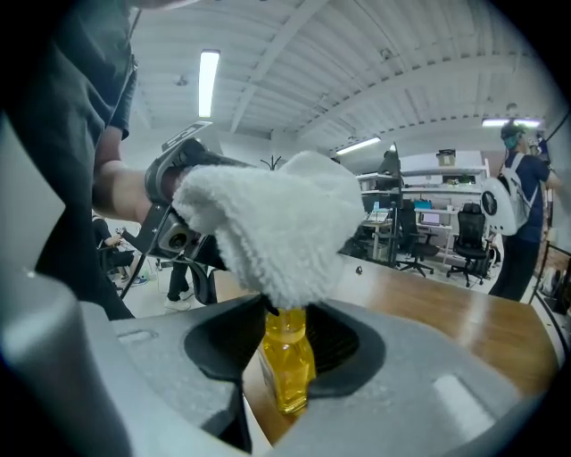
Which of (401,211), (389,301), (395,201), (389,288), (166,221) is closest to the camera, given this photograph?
(166,221)

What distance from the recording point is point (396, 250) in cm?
159.6

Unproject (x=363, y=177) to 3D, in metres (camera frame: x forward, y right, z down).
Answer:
(3.294, 2.102, -1.415)

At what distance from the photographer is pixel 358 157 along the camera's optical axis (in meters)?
3.586

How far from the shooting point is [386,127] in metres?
2.286

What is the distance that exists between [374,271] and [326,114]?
2.966 metres

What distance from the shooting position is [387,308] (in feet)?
0.844

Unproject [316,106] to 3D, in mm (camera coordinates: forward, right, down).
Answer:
(2011, 553, -2305)

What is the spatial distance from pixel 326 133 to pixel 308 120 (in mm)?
717

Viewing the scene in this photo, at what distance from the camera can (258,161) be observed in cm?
285.5

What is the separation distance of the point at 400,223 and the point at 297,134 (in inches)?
116.94

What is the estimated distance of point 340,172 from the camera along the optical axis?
12.6 centimetres

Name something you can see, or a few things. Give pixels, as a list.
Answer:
- yellow bottle (287, 379)

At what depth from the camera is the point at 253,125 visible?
261.0 cm

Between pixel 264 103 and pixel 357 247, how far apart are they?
3.293 metres

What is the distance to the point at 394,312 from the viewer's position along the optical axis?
237 millimetres

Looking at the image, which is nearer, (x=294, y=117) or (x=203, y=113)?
(x=203, y=113)
